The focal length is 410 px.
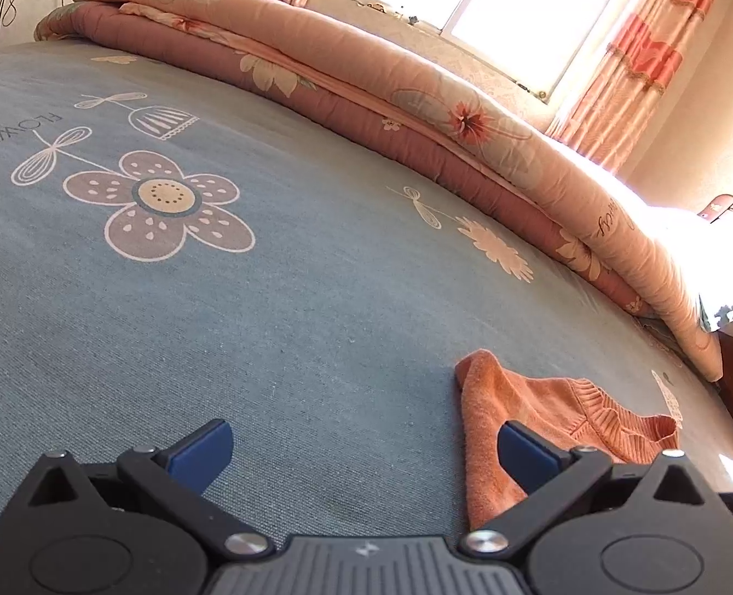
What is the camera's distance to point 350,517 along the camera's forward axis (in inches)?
6.88

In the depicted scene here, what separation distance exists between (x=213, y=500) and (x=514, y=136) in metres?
0.737

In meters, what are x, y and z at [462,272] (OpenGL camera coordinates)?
(0.111, 0.030, -0.465)

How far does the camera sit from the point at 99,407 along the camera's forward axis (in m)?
0.155

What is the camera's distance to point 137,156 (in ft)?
1.116

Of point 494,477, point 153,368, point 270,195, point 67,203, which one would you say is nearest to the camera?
point 153,368

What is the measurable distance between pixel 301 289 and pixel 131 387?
0.498ft

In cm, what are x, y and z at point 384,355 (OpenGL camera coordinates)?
(1.2, -4.0, -28.4)

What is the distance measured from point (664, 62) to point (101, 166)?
2.591 m

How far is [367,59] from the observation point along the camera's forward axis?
0.657 meters

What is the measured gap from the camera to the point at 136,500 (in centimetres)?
7.4

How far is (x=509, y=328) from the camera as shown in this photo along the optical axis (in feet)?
1.369

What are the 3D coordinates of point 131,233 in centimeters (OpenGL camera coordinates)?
(-16.8, 4.8, -25.6)

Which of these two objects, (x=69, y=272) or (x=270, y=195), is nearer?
(x=69, y=272)

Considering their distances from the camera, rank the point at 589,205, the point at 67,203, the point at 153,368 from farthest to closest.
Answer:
1. the point at 589,205
2. the point at 67,203
3. the point at 153,368

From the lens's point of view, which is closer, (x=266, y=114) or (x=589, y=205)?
(x=266, y=114)

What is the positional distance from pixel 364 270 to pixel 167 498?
0.994 ft

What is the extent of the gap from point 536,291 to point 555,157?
0.314m

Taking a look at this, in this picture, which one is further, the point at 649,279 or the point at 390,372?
the point at 649,279

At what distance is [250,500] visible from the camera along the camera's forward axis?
0.523ft

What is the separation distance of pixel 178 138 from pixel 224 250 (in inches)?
8.35

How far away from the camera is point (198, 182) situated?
34.9 cm

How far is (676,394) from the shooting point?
22.63 inches
